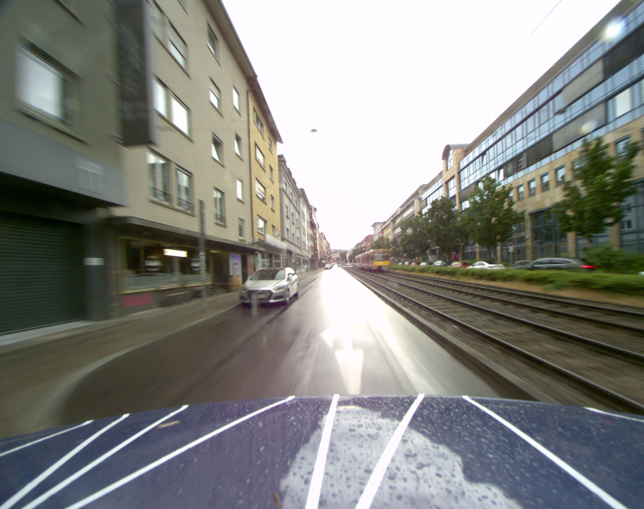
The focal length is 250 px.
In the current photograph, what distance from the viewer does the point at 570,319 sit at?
691 cm

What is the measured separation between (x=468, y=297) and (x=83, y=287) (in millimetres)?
13699

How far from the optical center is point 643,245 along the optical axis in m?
15.8

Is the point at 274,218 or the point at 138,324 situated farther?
the point at 274,218

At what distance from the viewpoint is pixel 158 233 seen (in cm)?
865

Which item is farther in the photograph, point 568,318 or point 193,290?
point 193,290

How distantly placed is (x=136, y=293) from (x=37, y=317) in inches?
96.8

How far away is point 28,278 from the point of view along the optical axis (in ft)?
20.0

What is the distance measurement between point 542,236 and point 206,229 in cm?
3001

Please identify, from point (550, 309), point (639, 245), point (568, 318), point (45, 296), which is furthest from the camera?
point (639, 245)

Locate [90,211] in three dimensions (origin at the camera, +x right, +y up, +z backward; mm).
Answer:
(-6191, 1126, -7259)

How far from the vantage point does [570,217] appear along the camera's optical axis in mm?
16833

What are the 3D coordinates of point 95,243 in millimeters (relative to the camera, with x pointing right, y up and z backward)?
(-6214, 276, -7371)

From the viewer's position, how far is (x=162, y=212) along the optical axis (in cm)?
1011

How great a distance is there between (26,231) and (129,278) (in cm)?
293

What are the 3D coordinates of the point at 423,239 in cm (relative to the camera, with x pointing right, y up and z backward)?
(2054, 299, -4992)

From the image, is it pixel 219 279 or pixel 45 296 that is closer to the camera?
pixel 45 296

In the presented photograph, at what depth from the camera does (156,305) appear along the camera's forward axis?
937 centimetres

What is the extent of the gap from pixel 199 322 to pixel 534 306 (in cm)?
1167

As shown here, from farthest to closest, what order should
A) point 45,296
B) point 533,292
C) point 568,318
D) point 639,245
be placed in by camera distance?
1. point 639,245
2. point 533,292
3. point 568,318
4. point 45,296

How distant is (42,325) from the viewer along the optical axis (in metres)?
6.23

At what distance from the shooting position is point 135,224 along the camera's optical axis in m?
7.80

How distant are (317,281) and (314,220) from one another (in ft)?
138
